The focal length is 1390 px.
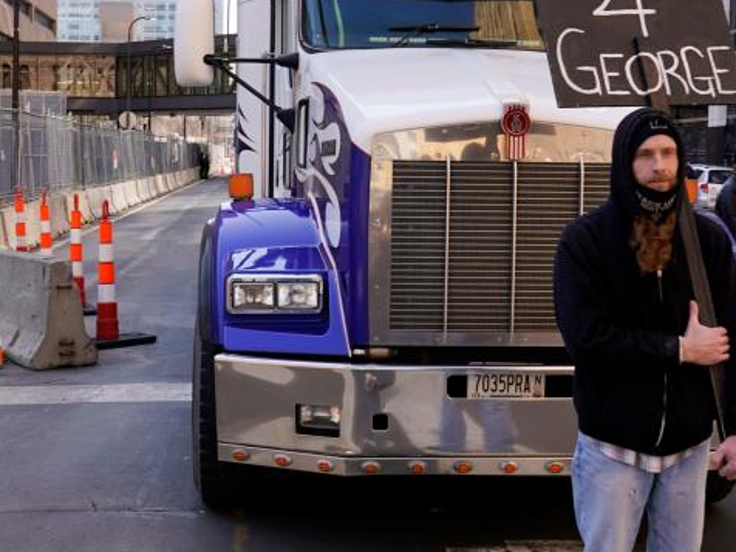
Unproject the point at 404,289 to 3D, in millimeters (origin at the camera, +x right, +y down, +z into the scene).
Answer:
(158, 60, 6000)

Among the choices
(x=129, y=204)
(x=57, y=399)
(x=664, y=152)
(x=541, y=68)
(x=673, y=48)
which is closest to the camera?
(x=664, y=152)

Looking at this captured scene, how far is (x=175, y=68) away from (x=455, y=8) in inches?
89.4

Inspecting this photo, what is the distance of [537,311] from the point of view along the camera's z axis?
5.98 metres

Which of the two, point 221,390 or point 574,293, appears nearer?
point 574,293

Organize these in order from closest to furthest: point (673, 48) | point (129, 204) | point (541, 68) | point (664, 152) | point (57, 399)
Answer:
point (664, 152) → point (673, 48) → point (541, 68) → point (57, 399) → point (129, 204)

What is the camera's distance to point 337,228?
20.6ft

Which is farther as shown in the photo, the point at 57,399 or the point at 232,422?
the point at 57,399

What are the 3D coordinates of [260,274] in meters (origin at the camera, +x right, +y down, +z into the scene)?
(-0.48, -0.01, 6.19)

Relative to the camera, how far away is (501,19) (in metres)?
7.81

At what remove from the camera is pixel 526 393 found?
5.83 metres

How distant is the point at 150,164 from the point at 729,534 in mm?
50943

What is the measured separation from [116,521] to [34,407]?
3266mm

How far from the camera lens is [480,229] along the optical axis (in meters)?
6.00

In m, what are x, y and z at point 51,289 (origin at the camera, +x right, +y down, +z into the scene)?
(-2.58, 0.12, 11.49)

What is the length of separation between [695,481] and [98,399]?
6.70 meters

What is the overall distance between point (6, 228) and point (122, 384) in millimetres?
12258

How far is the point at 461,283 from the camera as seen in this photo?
5.98 m

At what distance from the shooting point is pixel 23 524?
6658 mm

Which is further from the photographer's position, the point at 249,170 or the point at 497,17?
the point at 249,170

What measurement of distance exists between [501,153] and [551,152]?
0.22 meters

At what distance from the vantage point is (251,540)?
21.0ft

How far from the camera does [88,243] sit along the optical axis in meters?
26.9
